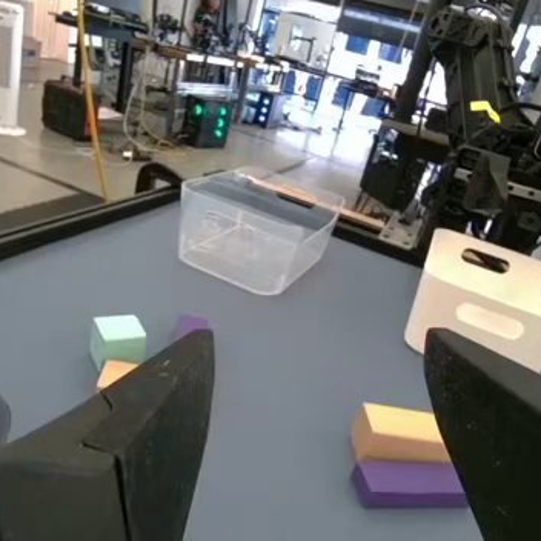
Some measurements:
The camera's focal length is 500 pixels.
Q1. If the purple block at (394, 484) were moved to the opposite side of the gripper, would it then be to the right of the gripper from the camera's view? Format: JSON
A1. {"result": "no"}

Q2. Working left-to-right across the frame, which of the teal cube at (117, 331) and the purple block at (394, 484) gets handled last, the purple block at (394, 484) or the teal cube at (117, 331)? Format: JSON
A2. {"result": "the purple block"}

